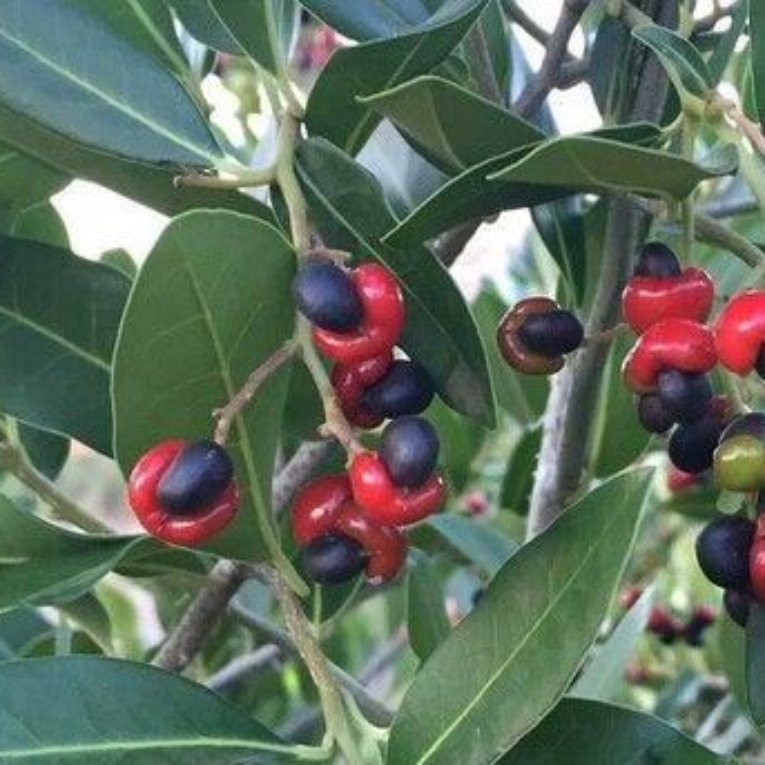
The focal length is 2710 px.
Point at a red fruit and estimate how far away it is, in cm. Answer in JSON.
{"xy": [159, 514], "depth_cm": 27.7}
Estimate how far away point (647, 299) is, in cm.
28.7
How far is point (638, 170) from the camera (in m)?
0.270
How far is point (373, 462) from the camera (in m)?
0.280
